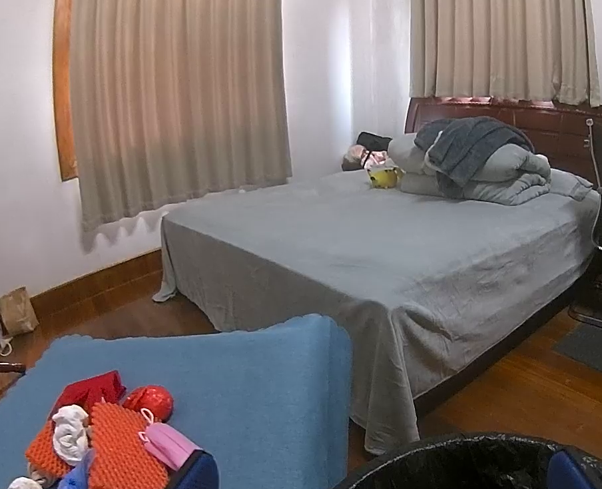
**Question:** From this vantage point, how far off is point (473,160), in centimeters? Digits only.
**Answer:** 170.5

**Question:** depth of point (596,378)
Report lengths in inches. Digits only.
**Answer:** 43.8

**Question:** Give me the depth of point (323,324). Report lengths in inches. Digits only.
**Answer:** 28.2

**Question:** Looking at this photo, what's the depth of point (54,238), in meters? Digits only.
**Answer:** 2.327

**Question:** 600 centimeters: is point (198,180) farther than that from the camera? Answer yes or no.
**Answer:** no

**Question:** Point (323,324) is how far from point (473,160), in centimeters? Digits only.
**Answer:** 133.6

